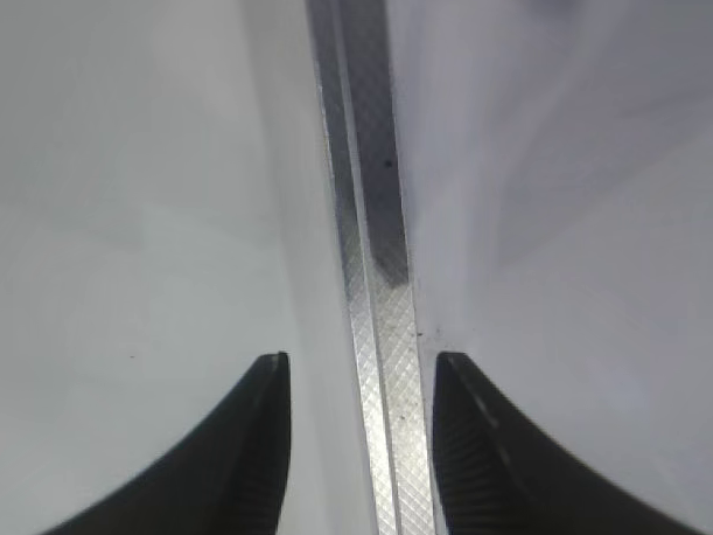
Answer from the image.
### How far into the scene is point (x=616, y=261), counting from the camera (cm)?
16.3 cm from the camera.

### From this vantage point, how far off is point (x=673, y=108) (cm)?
Depth: 14.9 cm.

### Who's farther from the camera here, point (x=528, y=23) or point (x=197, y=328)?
Point (x=197, y=328).

